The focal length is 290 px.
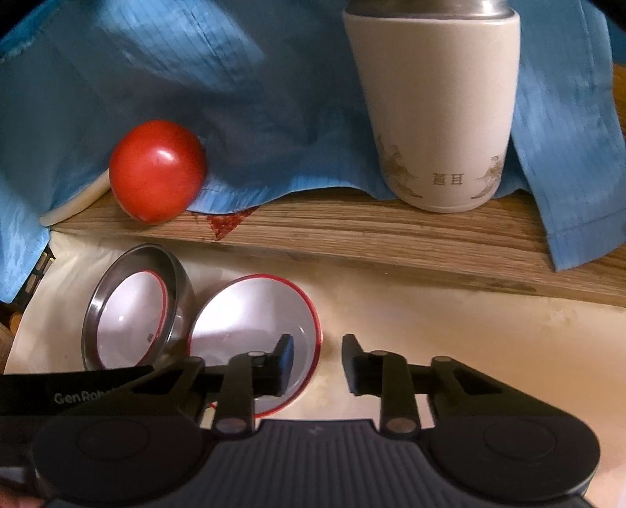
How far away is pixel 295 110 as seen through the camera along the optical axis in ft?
0.507

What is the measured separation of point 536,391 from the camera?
11.5 centimetres

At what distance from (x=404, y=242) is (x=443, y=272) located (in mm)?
22

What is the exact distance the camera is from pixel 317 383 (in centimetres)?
17.2

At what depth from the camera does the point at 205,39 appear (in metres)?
0.109

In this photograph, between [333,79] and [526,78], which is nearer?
[526,78]

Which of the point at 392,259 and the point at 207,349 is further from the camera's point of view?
the point at 207,349

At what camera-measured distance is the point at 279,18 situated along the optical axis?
0.111m

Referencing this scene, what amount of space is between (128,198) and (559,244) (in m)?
0.237

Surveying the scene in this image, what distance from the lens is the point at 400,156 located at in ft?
0.364

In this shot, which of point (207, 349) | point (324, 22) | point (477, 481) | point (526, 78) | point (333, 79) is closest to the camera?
point (477, 481)

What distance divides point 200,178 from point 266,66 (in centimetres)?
8.3

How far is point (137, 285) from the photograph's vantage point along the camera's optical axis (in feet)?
0.695

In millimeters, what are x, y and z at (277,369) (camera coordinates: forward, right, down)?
(92, -13, 34)

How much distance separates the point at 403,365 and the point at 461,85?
0.296 ft

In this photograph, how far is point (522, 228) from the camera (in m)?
0.111

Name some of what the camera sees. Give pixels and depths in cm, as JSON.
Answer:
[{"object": "loose bowl", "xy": [250, 313], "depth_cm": 16.7}, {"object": "flask", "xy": [438, 117], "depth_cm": 8.5}, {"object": "cloth", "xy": [235, 98], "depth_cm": 15.0}]

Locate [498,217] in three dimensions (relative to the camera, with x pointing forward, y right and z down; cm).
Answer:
(11.7, 8.6, -2.3)
